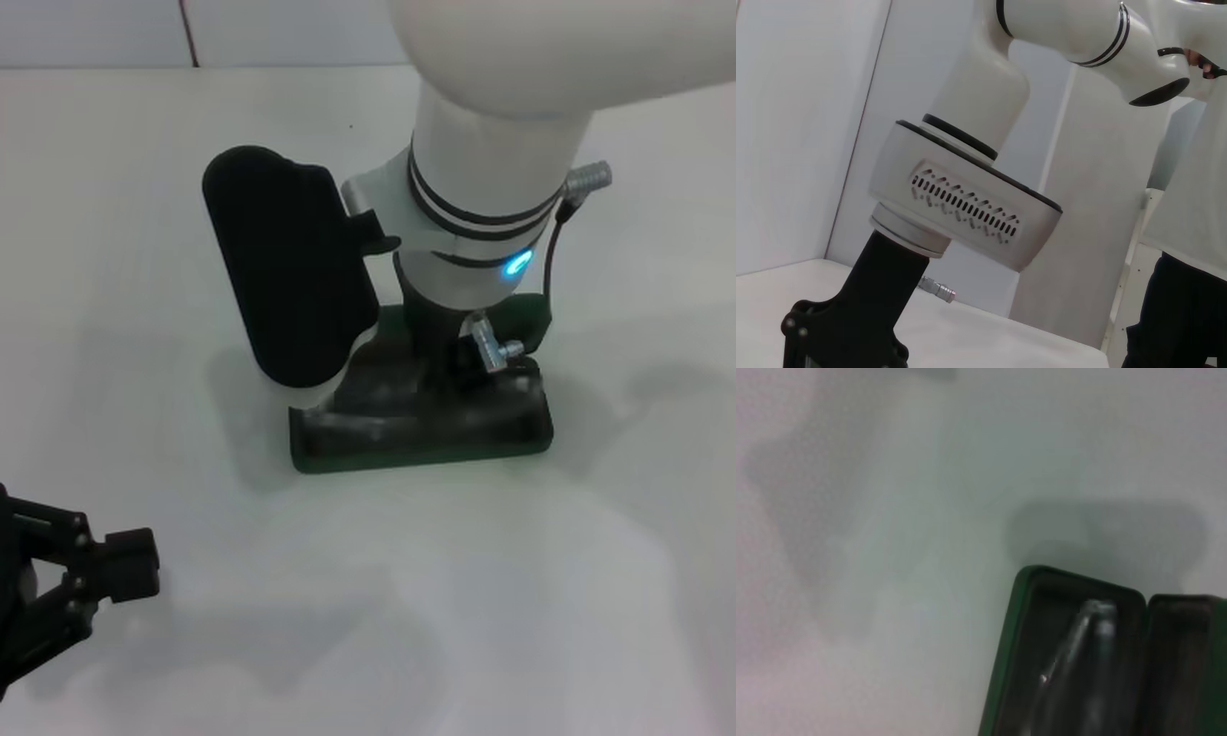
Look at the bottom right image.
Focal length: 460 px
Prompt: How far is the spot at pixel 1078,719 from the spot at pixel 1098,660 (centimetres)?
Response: Just about 2.9 cm.

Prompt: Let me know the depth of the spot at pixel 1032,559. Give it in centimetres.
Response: Estimated at 23.1 cm.

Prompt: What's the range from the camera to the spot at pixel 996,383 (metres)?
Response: 0.228 m or so.

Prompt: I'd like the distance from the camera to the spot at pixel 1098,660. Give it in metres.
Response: Roughly 0.227 m.

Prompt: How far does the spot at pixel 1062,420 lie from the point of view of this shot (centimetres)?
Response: About 23.7 cm from the camera.

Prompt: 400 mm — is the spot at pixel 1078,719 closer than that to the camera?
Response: yep

